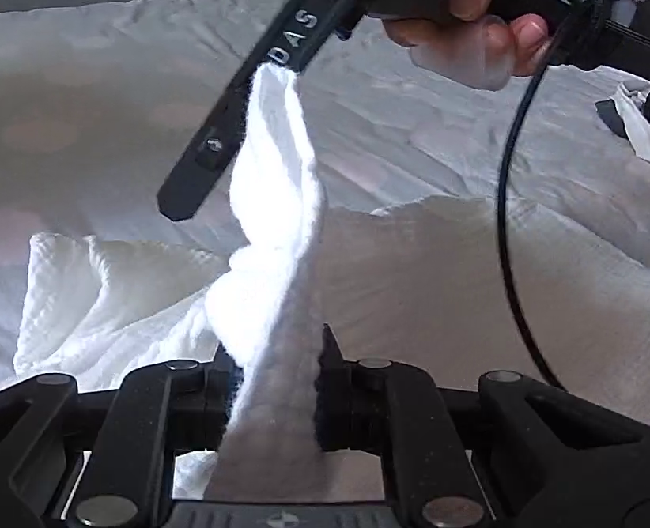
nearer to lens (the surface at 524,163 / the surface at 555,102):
the surface at 524,163
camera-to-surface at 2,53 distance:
70.3cm
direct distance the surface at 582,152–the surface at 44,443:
69.6cm
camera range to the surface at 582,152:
65.6cm
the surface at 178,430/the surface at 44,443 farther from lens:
the surface at 178,430
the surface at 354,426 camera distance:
10.6cm
